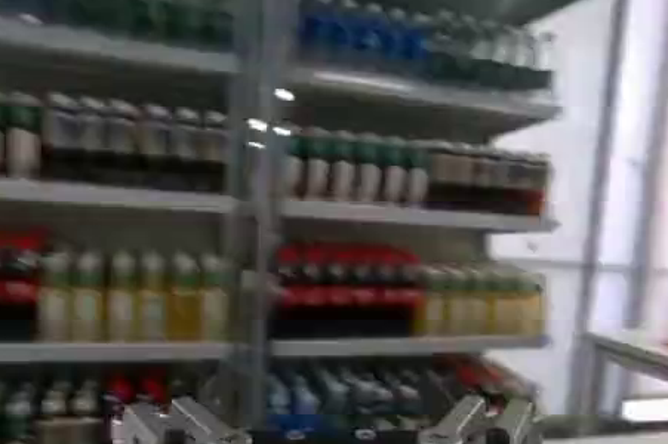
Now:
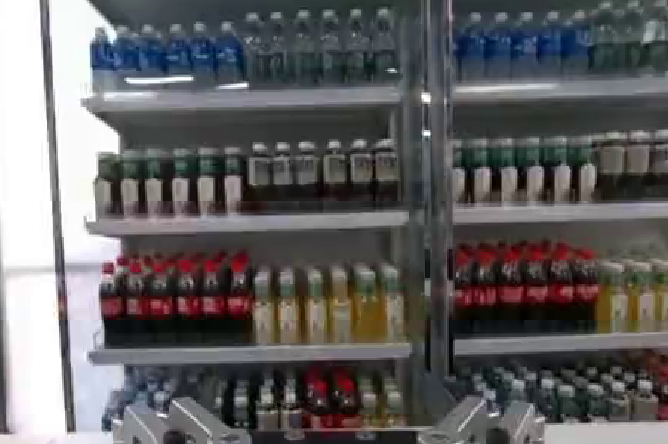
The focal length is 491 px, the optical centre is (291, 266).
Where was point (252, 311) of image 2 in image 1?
[38, 300]
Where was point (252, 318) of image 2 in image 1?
[38, 309]
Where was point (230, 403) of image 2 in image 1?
[3, 411]
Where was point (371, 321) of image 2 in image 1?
[185, 318]
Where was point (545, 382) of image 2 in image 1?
[364, 385]
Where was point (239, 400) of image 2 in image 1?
[20, 407]
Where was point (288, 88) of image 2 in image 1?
[104, 34]
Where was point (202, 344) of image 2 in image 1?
out of view
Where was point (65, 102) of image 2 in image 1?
out of view
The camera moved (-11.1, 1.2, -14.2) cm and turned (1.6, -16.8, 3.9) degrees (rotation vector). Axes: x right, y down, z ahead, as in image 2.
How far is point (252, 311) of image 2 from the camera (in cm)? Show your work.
Same point in image 1: (38, 300)
Lens distortion: small
With the camera's turn undone = (38, 300) rotated by (-1.6, 16.8, -3.9) degrees = (203, 321)
Disparity in x = 203 - 252 = -49 px
Pixels from centre = 203 - 291 = -88 px
Depth = (focal length * move right - pixels from centre * move ahead) / disparity = (491 * (-11.1) - (-88) * (-14.2)) / (-49) = (-5450.1 - 1249.6) / (-49) = -6699.7 / (-49) = 136.7 cm
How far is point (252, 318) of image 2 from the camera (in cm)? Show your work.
Same point in image 1: (38, 309)
Lens distortion: small
With the camera's turn undone = (38, 309) rotated by (-1.6, 16.8, -3.9) degrees = (203, 329)
Disparity in x = 203 - 252 = -49 px
Pixels from centre = 203 - 291 = -88 px
Depth = (focal length * move right - pixels from centre * move ahead) / disparity = (491 * (-11.1) - (-88) * (-14.2)) / (-49) = (-5450.1 - 1249.6) / (-49) = -6699.7 / (-49) = 136.7 cm
